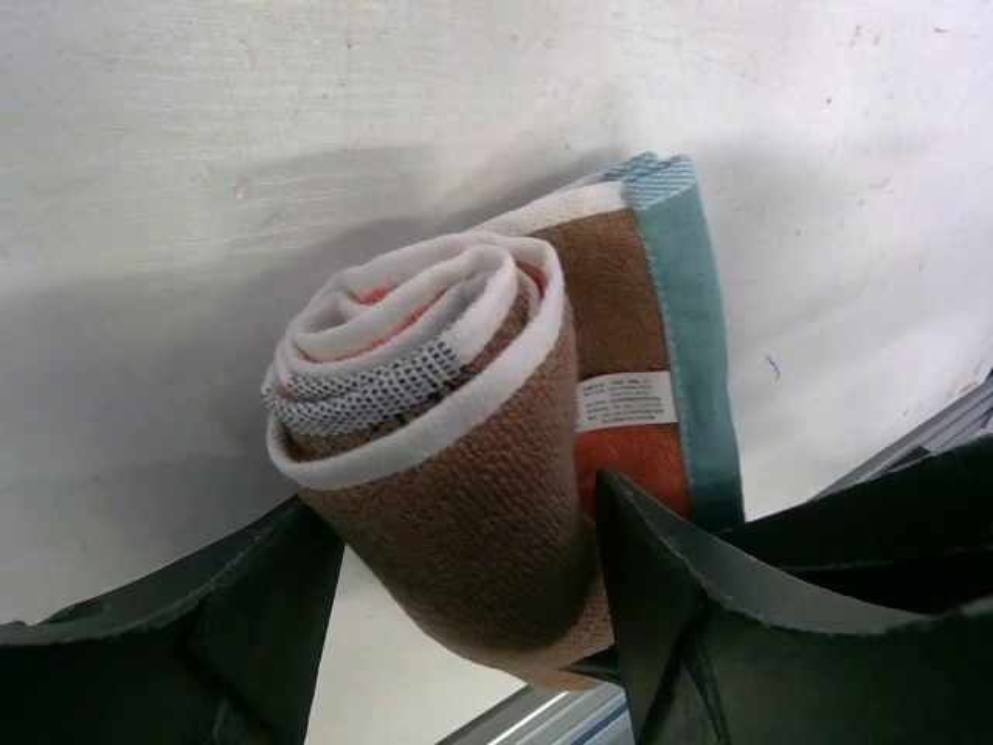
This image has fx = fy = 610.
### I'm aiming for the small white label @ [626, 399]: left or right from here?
I'm going with right.

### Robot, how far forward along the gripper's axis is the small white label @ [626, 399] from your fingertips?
Roughly 2 centimetres.

